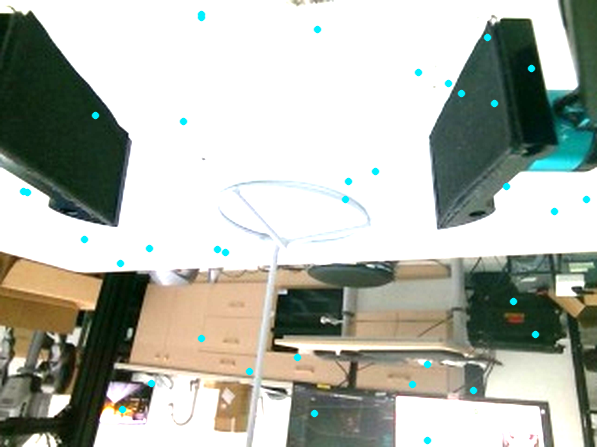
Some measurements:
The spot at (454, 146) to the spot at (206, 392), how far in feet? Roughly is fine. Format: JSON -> {"result_ft": 11}
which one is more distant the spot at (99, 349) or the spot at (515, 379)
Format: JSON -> {"result": "spot at (515, 379)"}
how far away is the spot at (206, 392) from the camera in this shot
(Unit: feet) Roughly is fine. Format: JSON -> {"result_ft": 10}
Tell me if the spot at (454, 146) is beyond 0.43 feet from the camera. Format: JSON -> {"result": false}
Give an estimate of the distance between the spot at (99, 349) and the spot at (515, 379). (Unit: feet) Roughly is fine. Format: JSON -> {"result_ft": 8}
